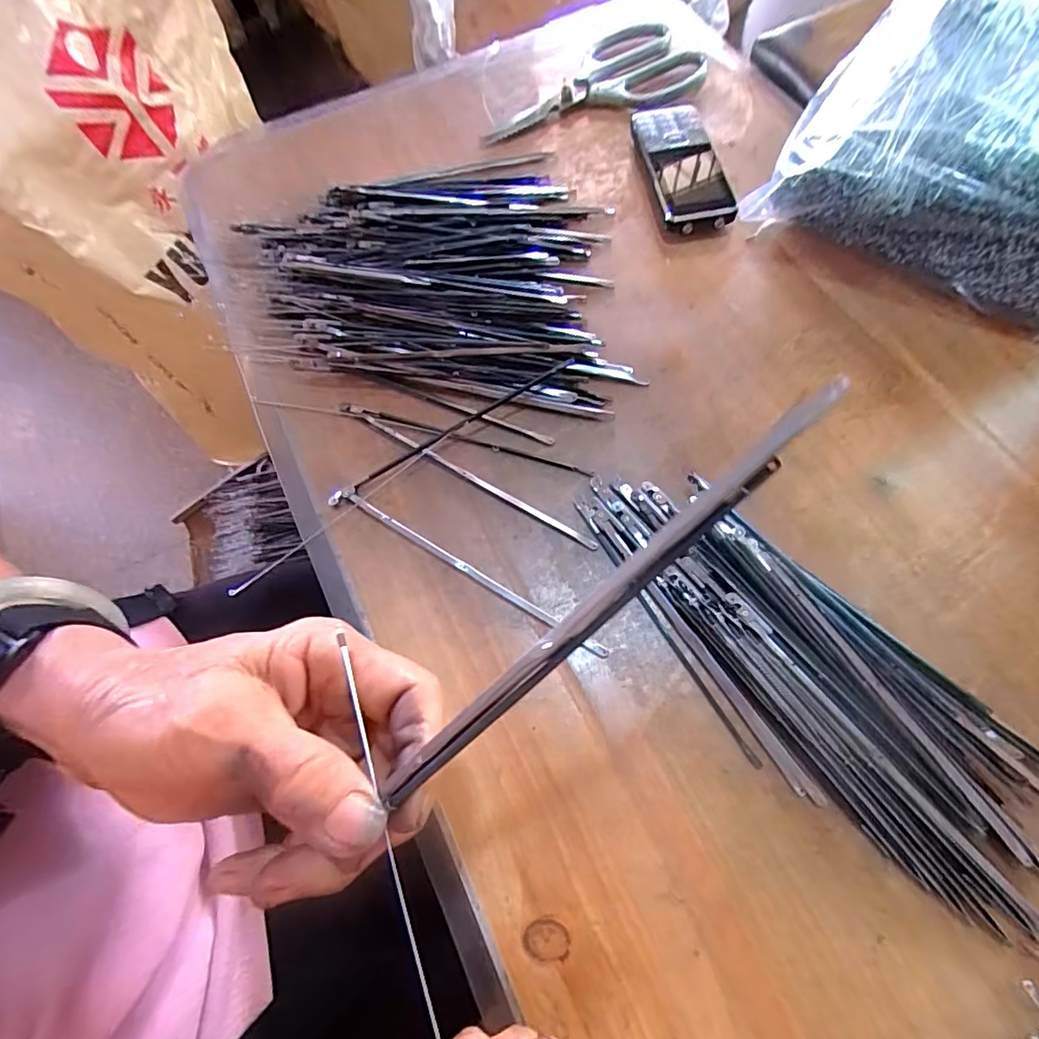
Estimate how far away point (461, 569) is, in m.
0.287
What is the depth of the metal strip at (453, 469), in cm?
31.2
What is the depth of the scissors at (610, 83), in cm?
42.6
